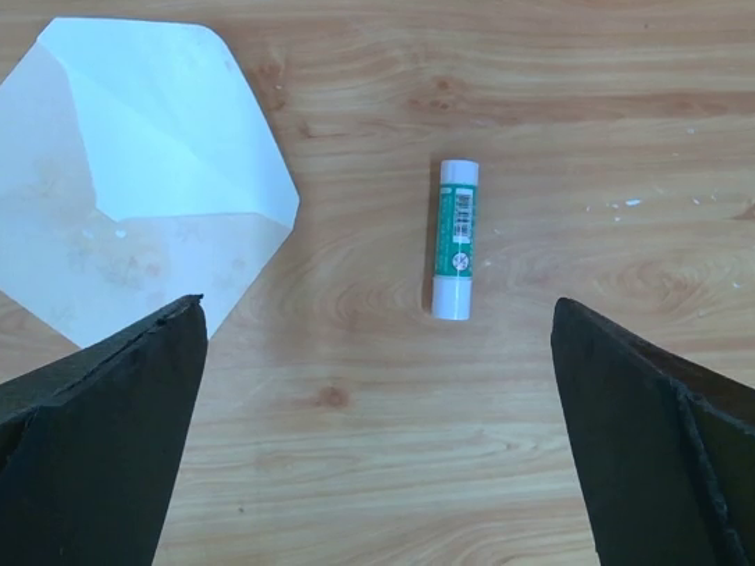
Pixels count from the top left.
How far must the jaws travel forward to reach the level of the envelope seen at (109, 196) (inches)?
5.1 in
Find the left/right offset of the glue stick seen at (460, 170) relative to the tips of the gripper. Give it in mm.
right 40 mm
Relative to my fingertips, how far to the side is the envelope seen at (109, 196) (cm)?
left 14.0 cm
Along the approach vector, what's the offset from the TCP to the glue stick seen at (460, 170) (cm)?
14.1 cm
